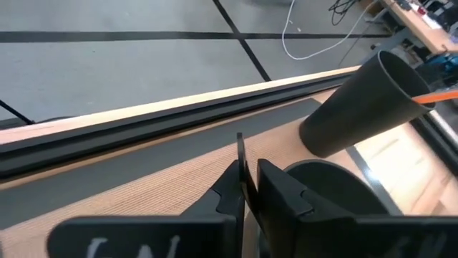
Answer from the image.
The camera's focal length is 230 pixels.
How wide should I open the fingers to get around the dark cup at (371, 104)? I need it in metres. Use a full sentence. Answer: To grasp the dark cup at (371, 104), the gripper must open about 0.066 m.
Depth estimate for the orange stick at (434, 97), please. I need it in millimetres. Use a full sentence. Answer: The orange stick at (434, 97) appears at a camera distance of 192 mm.
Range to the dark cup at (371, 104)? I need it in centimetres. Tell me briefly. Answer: The depth of the dark cup at (371, 104) is 22.9 cm.
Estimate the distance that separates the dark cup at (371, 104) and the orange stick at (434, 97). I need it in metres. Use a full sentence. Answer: The distance of the dark cup at (371, 104) from the orange stick at (434, 97) is about 0.049 m.
